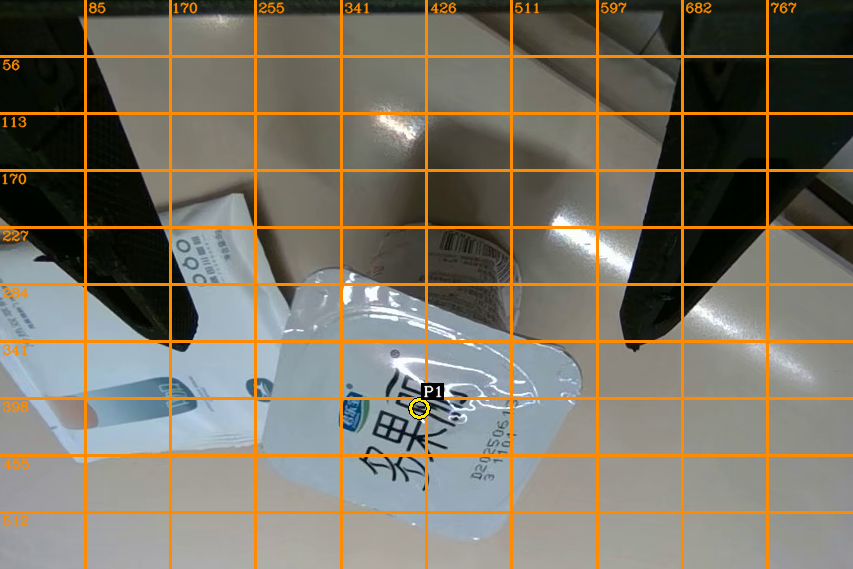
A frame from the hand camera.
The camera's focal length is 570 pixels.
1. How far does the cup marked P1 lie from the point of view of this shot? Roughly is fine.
5 in
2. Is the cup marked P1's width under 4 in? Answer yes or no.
yes
